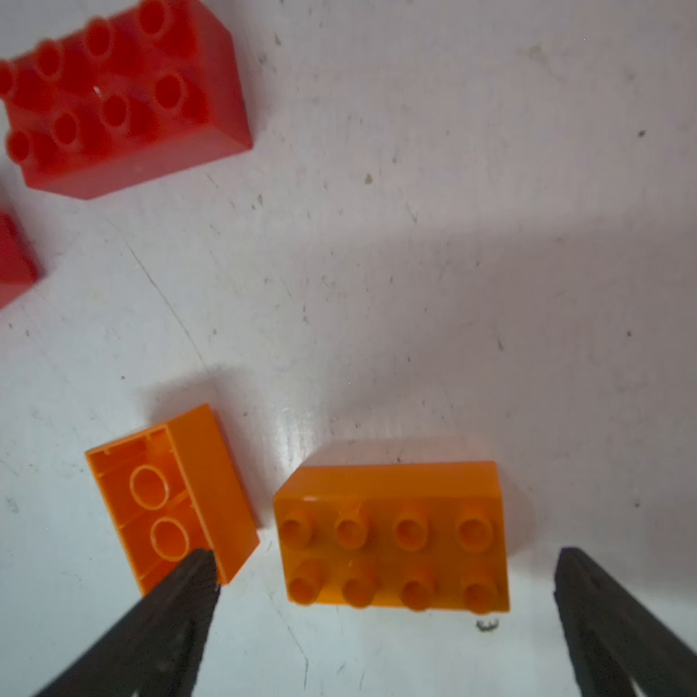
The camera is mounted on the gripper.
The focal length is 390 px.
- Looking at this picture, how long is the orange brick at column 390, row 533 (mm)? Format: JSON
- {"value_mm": 61}
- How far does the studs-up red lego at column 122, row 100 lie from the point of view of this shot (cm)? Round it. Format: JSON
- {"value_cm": 10}
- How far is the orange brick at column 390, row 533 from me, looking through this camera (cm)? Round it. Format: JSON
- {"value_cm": 10}
